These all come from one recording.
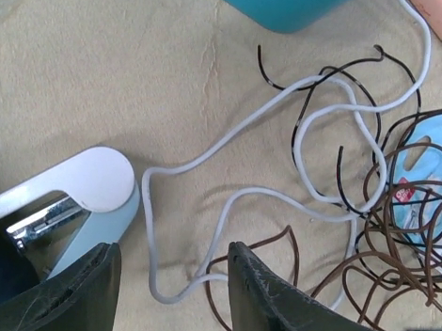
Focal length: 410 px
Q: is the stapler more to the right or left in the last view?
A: Left.
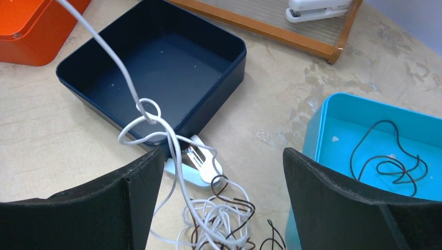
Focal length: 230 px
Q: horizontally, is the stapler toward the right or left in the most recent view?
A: Right.
